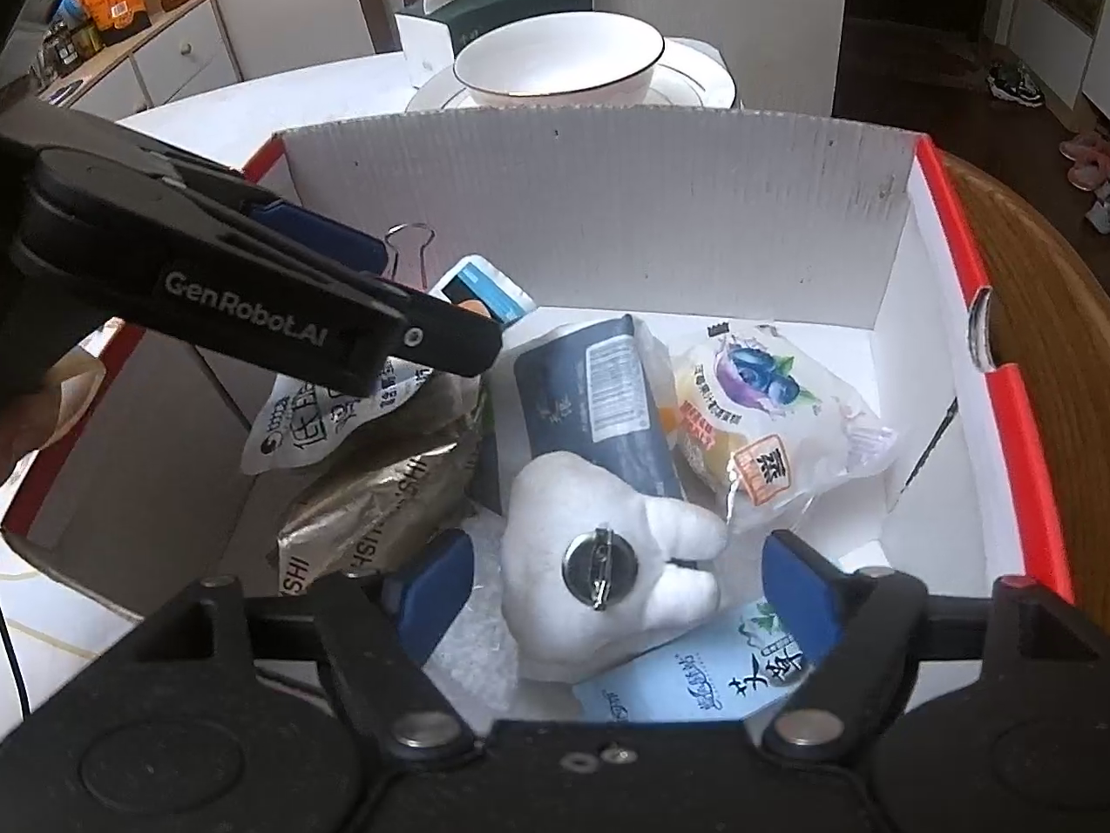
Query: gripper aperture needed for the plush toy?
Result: ~56 mm
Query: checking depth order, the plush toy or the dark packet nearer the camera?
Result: The plush toy
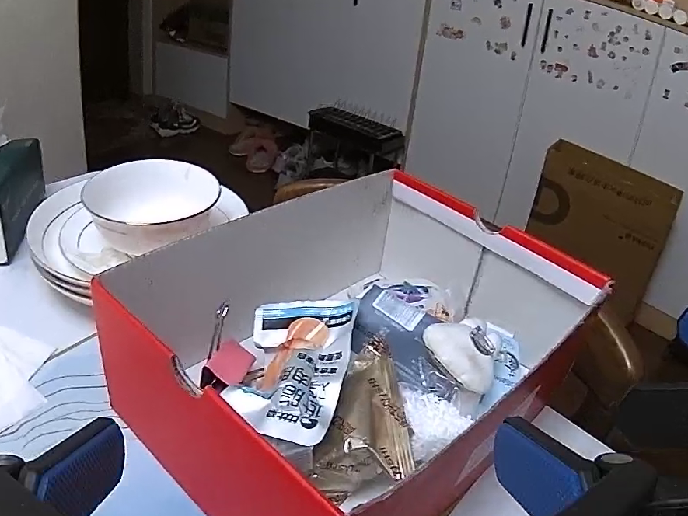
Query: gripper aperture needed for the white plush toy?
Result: ~46 mm
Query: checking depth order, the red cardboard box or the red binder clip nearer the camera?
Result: The red cardboard box
